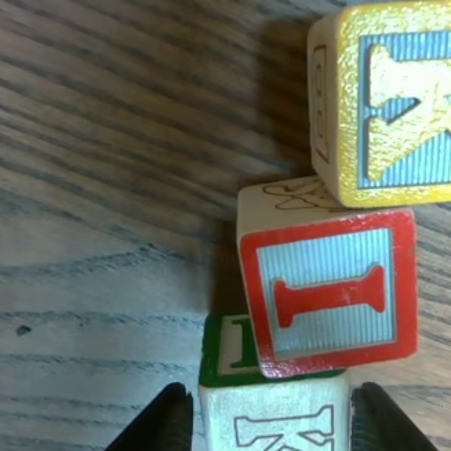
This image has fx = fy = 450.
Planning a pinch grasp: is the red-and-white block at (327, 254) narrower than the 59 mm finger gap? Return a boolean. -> true
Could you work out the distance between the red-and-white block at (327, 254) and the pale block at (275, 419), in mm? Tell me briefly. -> Close to 35 mm.
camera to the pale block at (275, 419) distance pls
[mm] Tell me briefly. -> 87 mm.
